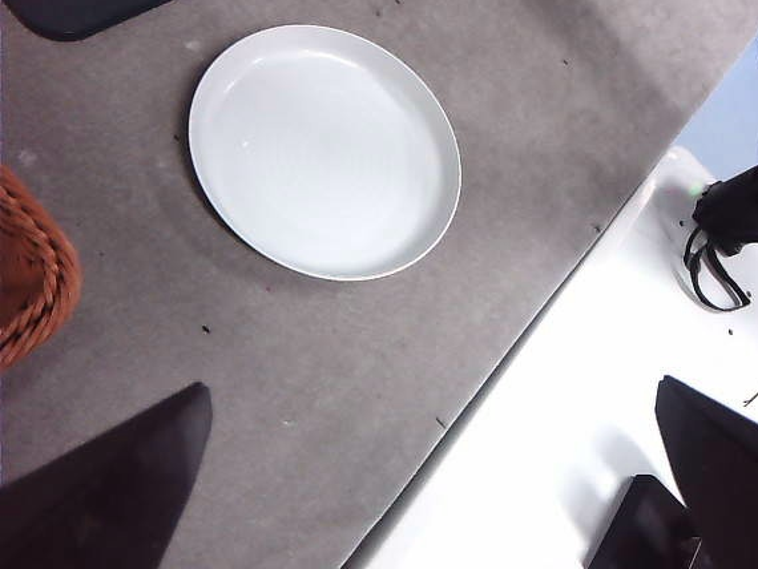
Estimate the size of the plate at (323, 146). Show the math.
True size ≈ 18.8 cm
Edges: (224, 51), (425, 253)
Size in pixels = √((425 - 224)² + (253 - 51)²) = 285 px
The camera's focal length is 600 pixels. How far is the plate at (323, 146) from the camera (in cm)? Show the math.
Distance = focal length · true size / size in pixels = 600 · 18.8 / 285 = 39.6 cm
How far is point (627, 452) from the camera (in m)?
0.459
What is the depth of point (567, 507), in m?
0.422
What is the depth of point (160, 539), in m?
0.104
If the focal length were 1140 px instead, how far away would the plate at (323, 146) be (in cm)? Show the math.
Distance = focal length · true size / size in pixels = 1140 · 18.8 / 285 = 75.2 cm
